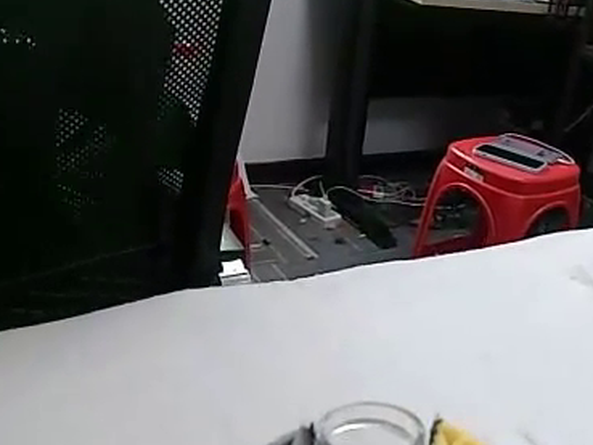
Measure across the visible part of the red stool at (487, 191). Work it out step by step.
Actual size ≈ 32.2 cm
Edges: (427, 200), (578, 178)
Size in the image = √((578 − 427)² + (200 − 178)²) = 153 px
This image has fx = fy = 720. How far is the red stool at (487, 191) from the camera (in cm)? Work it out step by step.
Depth = focal length × actual size ÷ size in the image = 720 × 32.2 ÷ 153 = 151.5 cm
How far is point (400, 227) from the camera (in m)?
1.879
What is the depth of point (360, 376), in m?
0.327
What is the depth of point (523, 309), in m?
0.392
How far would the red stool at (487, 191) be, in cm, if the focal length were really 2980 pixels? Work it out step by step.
Depth = focal length × actual size ÷ size in the image = 2980 × 32.2 ÷ 153 = 627.2 cm
